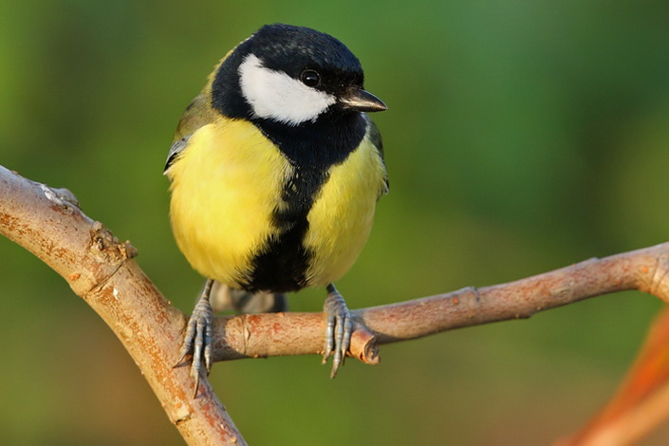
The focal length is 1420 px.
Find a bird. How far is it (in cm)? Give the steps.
Location: (275, 177)
Opposite edges: (195, 394), (301, 27)
Size in pixels = sqrt((301 - 195)^2 + (394 - 27)^2) = 382 px
True size ≈ 10.4 cm
Distance = focal length * true size / size in pixels = 1420 * 10.4 / 382 = 38.7 cm
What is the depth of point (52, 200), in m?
0.323
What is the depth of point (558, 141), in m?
0.451
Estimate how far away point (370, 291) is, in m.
0.463
